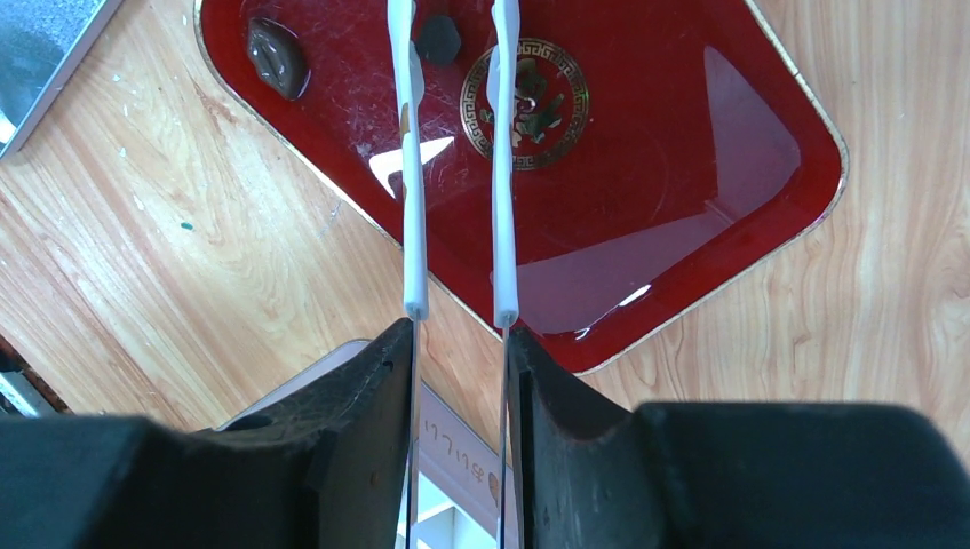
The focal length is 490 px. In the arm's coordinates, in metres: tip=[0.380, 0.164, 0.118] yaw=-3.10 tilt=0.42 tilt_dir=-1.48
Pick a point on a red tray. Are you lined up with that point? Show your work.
Red tray: pixel (709, 172)
Where the gripper would land: (474, 219)
Error right in the picture ~ 0.106 m
Error up in the picture ~ 0.025 m
Picture right, in the arm's axes = (cos(yaw), sin(yaw)) = (cos(-3.10), sin(-3.10)) = (-0.999, -0.042)
Picture up, in the arm's axes = (-sin(yaw), cos(yaw)) = (0.042, -0.999)
Move = error right * picture right + error up * picture up = 0.106 * (-0.999, -0.042) + 0.025 * (0.042, -0.999) = (-0.105, -0.029) m
Target = tip + move = (0.380, 0.164) + (-0.105, -0.029) = (0.275, 0.135) m
Length of the move = sqrt((-0.105)**2 + (-0.029)**2) = 0.109 m
Lined up (within 0.02 m)? 0.109 >= 0.02, so no
